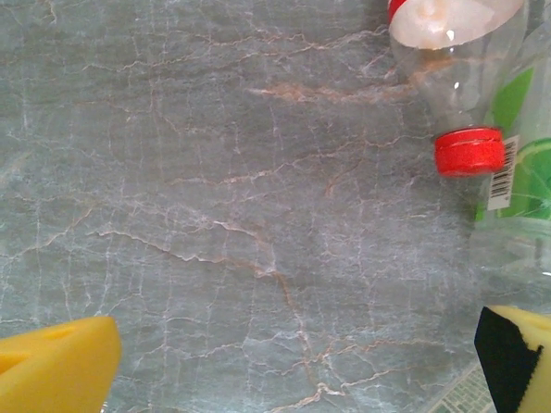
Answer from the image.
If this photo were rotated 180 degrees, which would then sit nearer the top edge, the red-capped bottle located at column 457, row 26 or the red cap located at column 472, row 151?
the red cap
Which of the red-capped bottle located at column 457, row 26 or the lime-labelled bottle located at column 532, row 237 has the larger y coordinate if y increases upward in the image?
the red-capped bottle
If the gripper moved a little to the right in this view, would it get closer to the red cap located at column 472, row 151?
yes
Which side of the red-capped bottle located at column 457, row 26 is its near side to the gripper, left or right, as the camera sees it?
left
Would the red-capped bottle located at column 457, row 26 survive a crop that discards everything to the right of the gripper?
no
